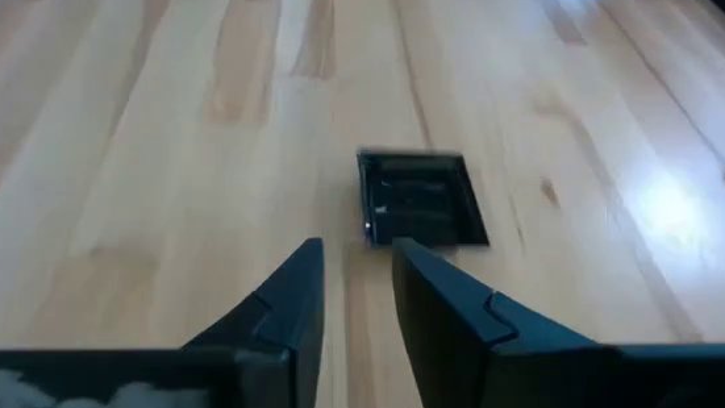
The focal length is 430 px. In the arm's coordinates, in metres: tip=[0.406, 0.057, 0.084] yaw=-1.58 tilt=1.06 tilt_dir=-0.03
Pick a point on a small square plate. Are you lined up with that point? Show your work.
Small square plate: pixel (417, 196)
Where the gripper would land if it went straight down: (339, 373)
Gap right in the picture ≈ 0.043 m
Gap up in the picture ≈ 0.090 m
Picture right, in the arm's axes = (cos(yaw), sin(yaw)) = (cos(-1.58), sin(-1.58)) = (-0.009, -1.000)
Picture up, in the arm's axes = (-sin(yaw), cos(yaw)) = (1.000, -0.009)
Move = gap right × picture right + gap up × picture up = 0.043 × (-0.009, -1.000) + 0.090 × (1.000, -0.009) = (0.090, -0.044) m
New position = tip + move = (0.406, 0.057) + (0.090, -0.044) = (0.496, 0.013) m
Distance to move = √(0.090² + (-0.044)²) = 0.100 m
Lined up (within 0.02 m)? 0.100 ≥ 0.02, so no
